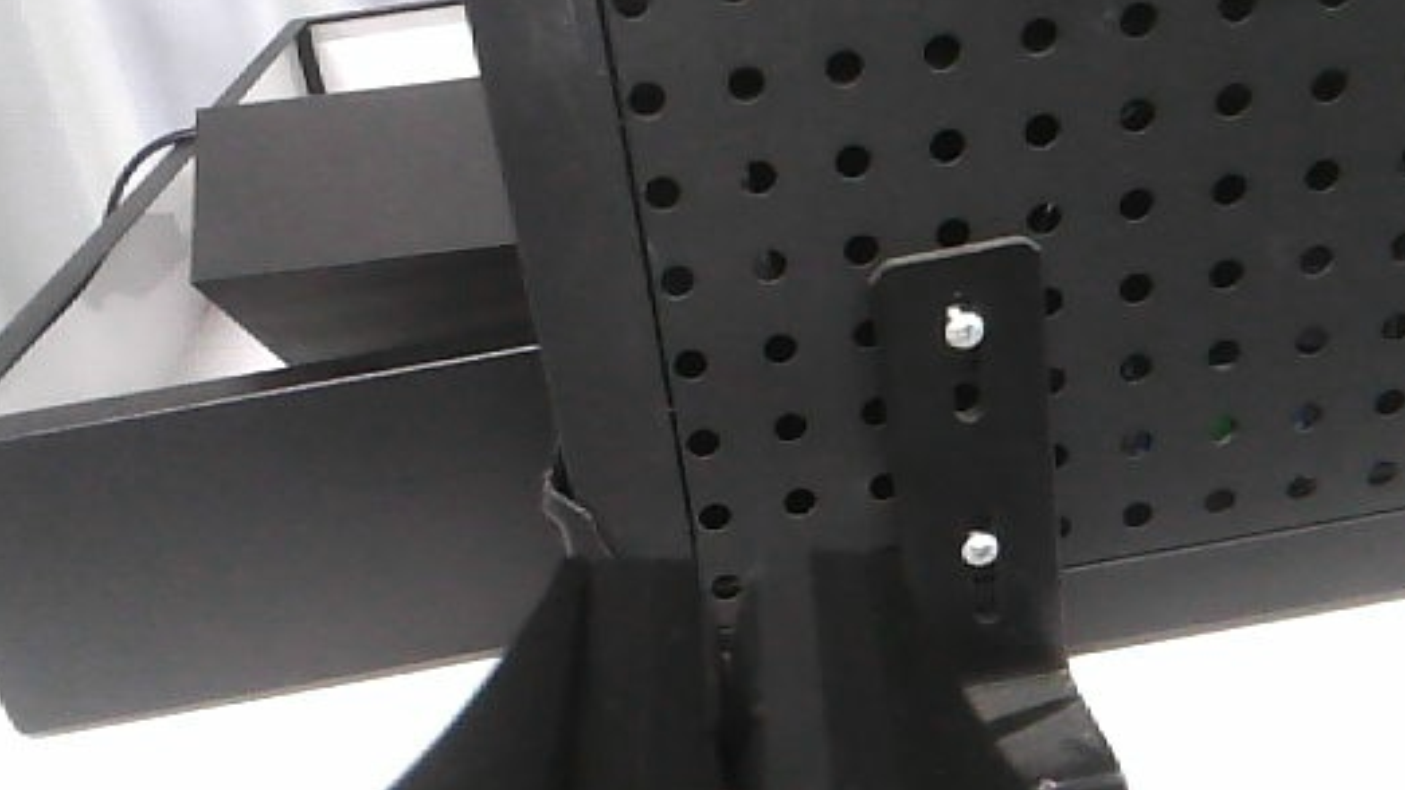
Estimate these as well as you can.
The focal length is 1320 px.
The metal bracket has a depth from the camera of 22.9 centimeters.
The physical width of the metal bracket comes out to 2.9 centimeters.
